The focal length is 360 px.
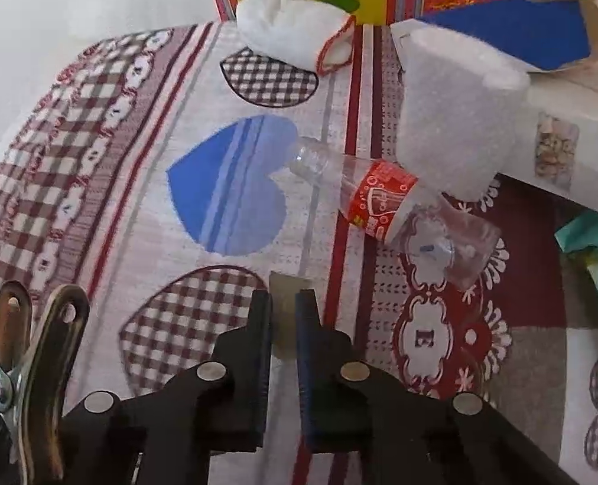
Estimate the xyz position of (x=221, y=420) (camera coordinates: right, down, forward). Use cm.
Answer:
(-1.6, 3.9, 7.1)

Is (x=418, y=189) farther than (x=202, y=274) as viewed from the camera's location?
No

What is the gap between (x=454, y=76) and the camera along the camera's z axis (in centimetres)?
10.7

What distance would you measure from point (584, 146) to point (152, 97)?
248 mm

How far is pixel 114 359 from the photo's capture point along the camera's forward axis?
149mm

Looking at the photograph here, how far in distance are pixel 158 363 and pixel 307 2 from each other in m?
0.22

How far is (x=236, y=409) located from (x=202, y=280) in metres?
0.10

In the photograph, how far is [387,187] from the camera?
0.450 feet

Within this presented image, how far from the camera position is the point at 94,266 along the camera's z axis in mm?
170

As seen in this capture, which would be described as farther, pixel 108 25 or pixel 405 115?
pixel 108 25

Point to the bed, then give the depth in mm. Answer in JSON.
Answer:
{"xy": [227, 107], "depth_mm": 208}

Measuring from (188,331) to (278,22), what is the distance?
0.19 meters

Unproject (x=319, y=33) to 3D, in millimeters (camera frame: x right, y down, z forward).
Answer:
(13, -125, 193)

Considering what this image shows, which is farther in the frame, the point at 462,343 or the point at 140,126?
the point at 140,126

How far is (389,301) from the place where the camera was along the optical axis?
148 mm

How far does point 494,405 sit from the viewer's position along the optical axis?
0.12 m

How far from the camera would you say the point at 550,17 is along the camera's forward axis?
0.09 metres

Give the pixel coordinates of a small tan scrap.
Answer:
(286, 293)

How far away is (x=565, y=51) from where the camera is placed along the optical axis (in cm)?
9.2

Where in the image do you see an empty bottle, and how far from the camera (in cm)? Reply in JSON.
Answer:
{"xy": [383, 199], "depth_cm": 13.7}
